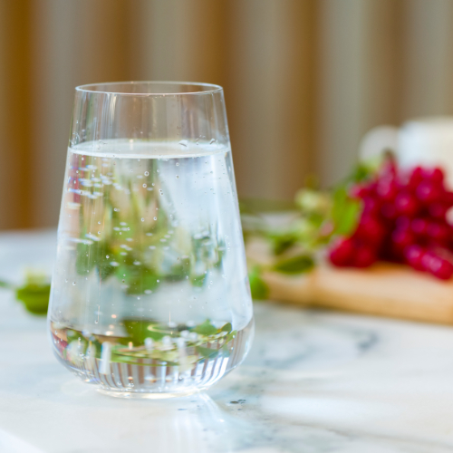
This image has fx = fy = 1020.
From the red berry seen at (370,230) to the glass rim seen at (149,82) it is 21 cm.
Of the glass base and the green leaf seen at (345,212), the one sitting further away is the green leaf.
Of the two, the glass rim and the red berry seen at (370,230), the one nearest the camera is the glass rim.
The range from the camera to the drinking glass is 38 cm.
Between pixel (293,236) and pixel (209,329), the more distant from the lens is pixel (293,236).
